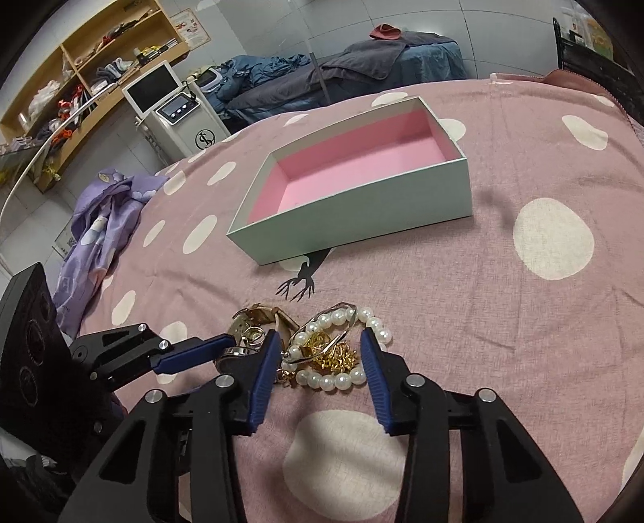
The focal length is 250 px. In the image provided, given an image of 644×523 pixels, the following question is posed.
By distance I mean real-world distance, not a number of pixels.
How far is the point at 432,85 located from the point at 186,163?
2.320 ft

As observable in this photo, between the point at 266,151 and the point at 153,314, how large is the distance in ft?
1.079

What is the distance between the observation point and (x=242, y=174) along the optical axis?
0.387 meters

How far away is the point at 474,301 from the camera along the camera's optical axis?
0.397 feet

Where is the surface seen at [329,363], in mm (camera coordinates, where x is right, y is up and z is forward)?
(4, -53, 135)

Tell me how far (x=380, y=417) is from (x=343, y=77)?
942 mm

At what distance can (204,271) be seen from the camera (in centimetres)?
26.2

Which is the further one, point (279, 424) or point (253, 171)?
point (253, 171)

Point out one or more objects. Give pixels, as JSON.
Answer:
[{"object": "silver bangle", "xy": [330, 346]}, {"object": "purple garment", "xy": [101, 225]}, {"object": "pearl bracelet", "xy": [338, 380]}]

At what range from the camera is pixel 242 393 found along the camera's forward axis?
0.075 metres

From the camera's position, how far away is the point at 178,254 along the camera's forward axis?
1.052ft

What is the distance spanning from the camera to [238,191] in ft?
1.158

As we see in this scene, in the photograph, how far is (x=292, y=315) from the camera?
0.181 meters

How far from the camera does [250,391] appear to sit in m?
0.076

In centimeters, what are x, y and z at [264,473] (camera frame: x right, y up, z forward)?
(-3.4, -11.9, 10.5)

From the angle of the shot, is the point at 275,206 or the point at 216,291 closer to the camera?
the point at 216,291

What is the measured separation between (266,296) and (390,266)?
10.5cm

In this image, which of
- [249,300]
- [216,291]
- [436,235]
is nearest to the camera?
[436,235]
